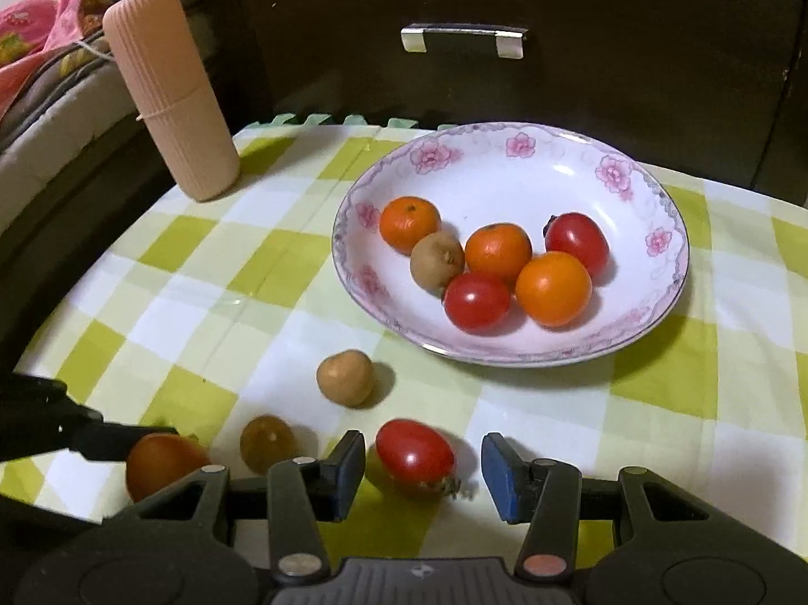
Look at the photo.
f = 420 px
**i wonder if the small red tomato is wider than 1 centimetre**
yes

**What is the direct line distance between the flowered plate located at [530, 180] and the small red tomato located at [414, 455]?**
18.6 centimetres

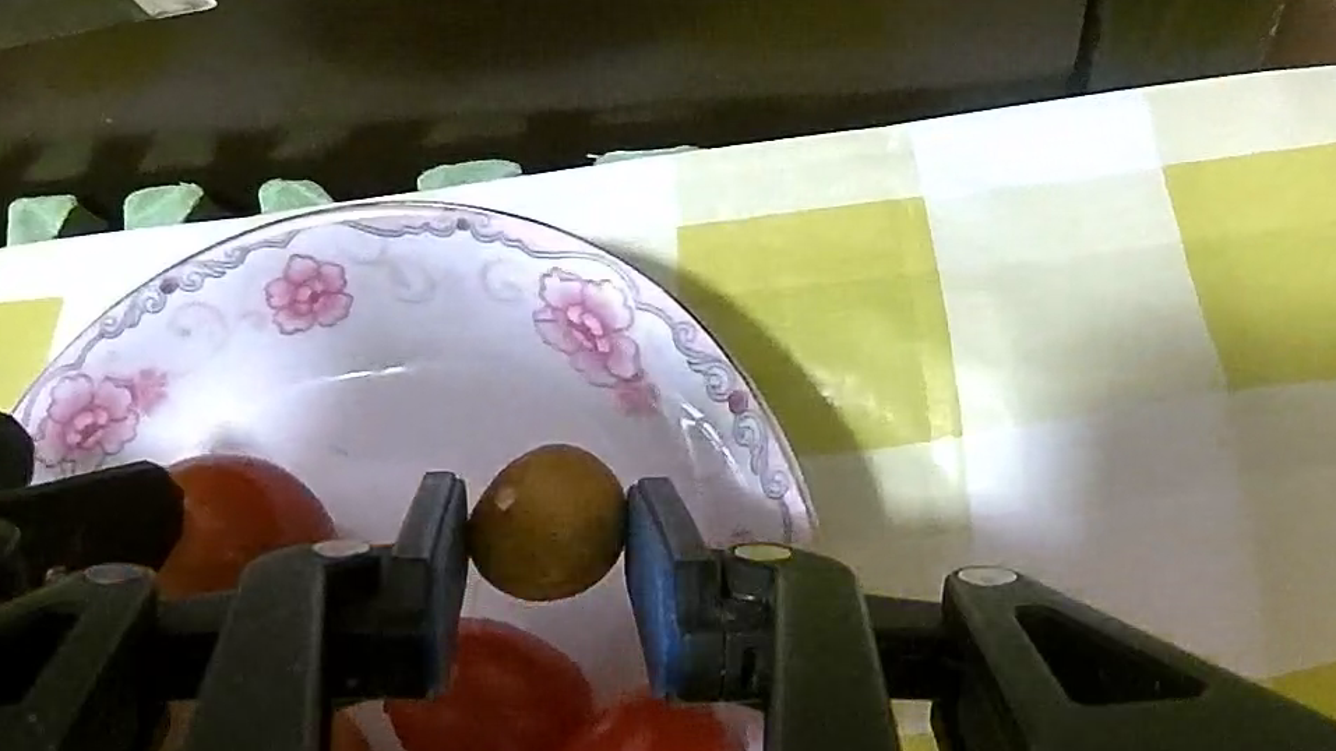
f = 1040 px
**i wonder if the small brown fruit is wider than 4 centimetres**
no

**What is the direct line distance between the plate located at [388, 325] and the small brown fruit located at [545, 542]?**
9.2 centimetres

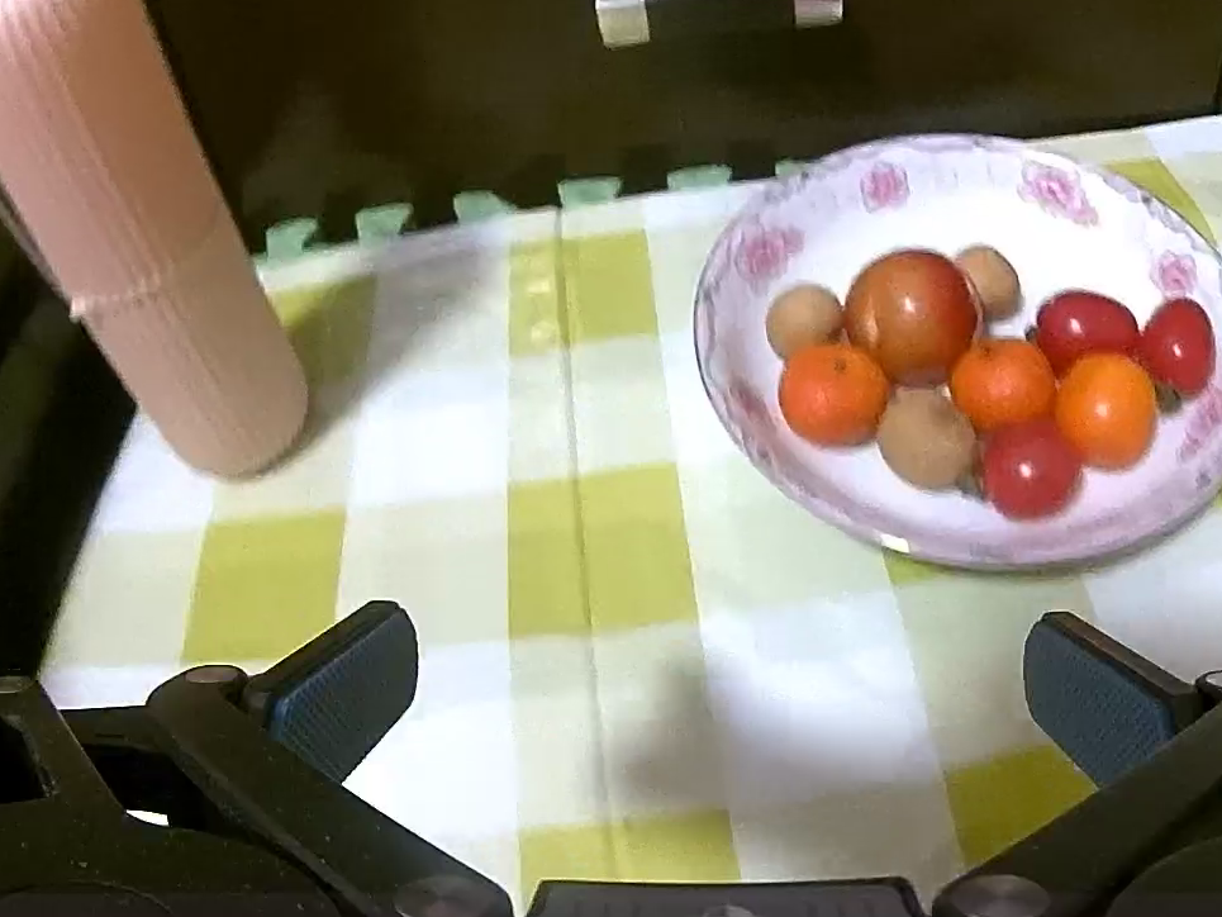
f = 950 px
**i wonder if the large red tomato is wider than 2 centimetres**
yes

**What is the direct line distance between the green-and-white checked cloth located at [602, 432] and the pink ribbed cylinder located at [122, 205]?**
16.7 centimetres

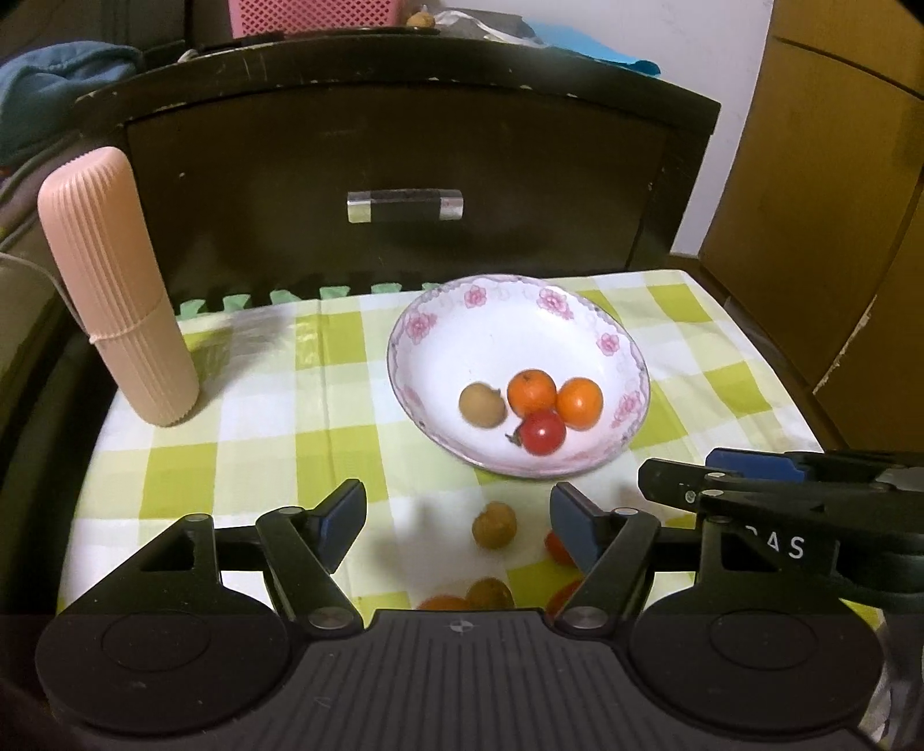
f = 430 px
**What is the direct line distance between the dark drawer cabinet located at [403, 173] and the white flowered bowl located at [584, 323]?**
18.5 centimetres

